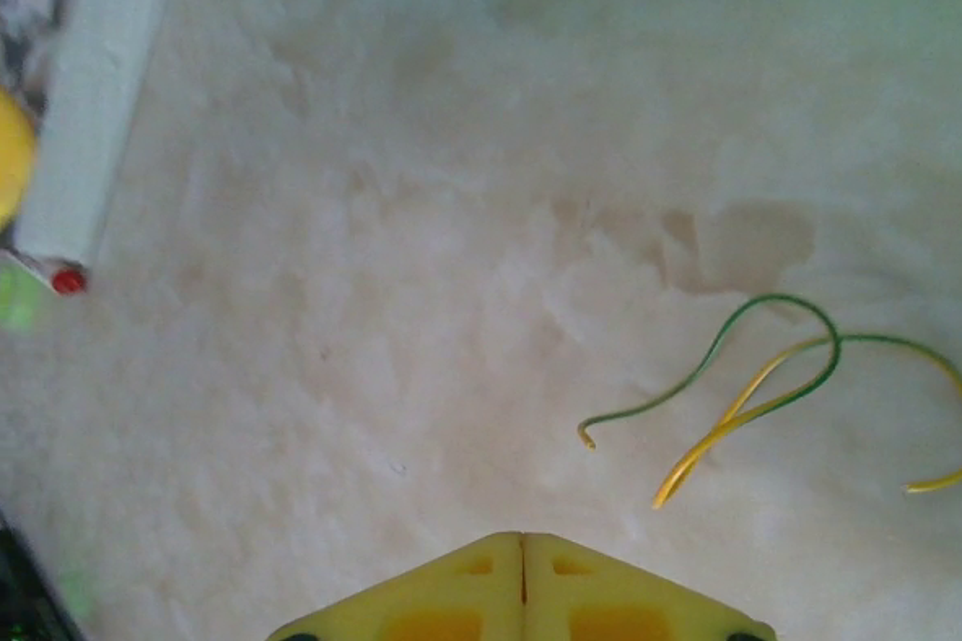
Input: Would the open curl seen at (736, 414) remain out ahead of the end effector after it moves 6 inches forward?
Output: no
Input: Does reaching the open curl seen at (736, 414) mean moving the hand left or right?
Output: I'd say right.
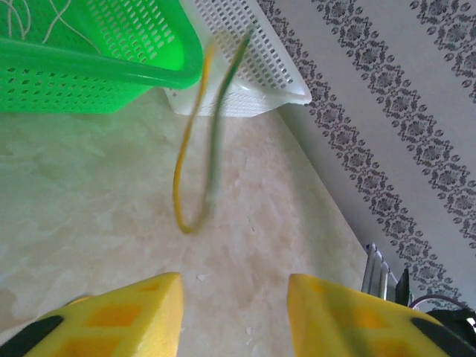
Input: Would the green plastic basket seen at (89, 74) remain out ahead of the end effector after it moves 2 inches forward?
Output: yes
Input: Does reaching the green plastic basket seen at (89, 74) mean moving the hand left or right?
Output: I'd say left.
